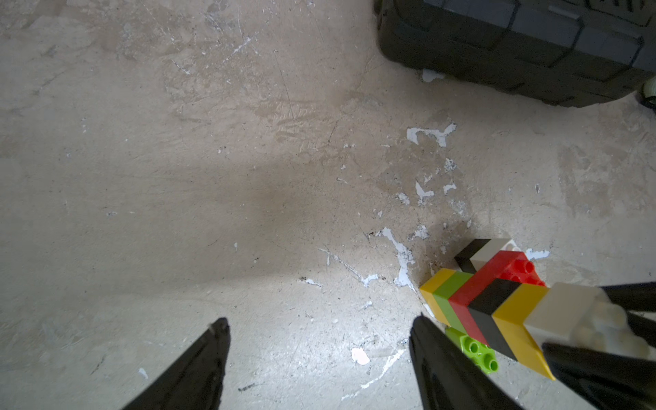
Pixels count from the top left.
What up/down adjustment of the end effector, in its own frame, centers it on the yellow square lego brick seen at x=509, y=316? Down: 2.5 centimetres.
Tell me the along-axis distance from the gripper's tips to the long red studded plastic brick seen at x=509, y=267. 6.5 centimetres.
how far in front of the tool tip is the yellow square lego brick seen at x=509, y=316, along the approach 2.5 centimetres.
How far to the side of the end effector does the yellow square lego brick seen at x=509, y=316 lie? Right: 10.3 centimetres.
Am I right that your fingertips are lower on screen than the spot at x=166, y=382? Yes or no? No.
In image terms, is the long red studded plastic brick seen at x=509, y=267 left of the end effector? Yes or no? No.
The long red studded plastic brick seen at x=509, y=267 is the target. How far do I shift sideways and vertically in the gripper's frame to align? Right: 13.2 centimetres and down: 2.6 centimetres.
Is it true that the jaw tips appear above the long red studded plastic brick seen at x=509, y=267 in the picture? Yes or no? No.
